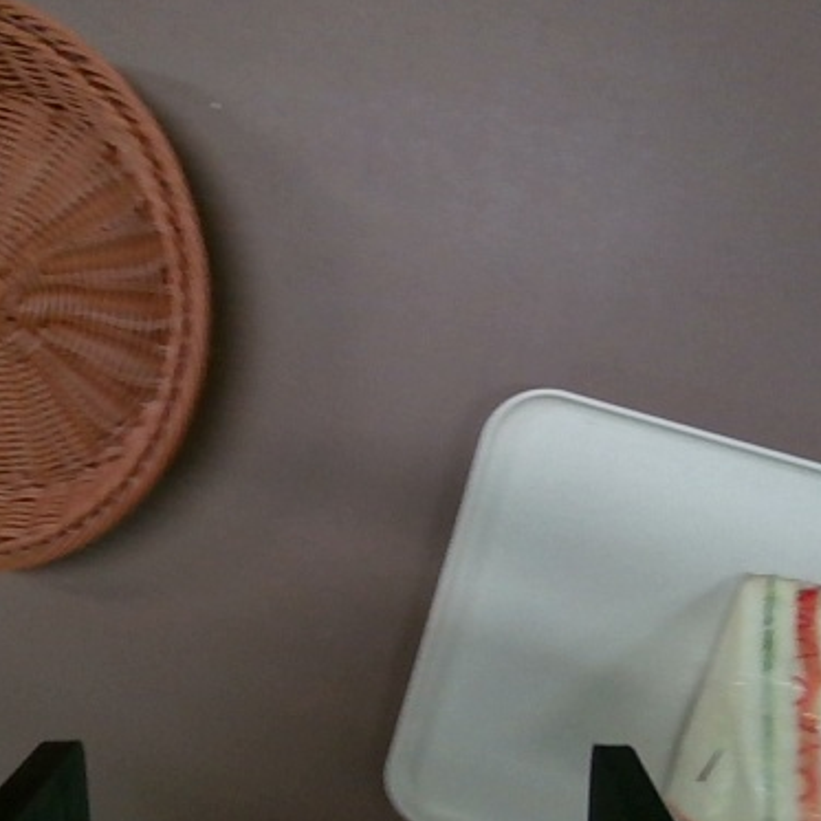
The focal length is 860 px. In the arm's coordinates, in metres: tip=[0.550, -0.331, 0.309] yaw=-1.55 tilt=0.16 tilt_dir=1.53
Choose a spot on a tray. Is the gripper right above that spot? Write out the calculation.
Tray: pixel (610, 524)
Going straight down, the gripper lands at: (474, 489)
Offset right in the image ≈ 0.073 m
Offset up in the image ≈ -0.019 m
Image right, in the arm's axes = (cos(yaw), sin(yaw)) = (cos(-1.55), sin(-1.55)) = (0.021, -1.000)
Image up, in the arm's axes = (-sin(yaw), cos(yaw)) = (1.000, 0.021)
Move = offset right × image right + offset up × image up = 0.073 × (0.021, -1.000) + (-0.019) × (1.000, 0.021) = (-0.017, -0.073) m
Target = tip + move = (0.550, -0.331) + (-0.017, -0.073) = (0.533, -0.404) m
Distance to move = √((-0.017)² + (-0.073)²) = 0.075 m
Lined up (within 0.02 m)? 0.075 ≥ 0.02, so no
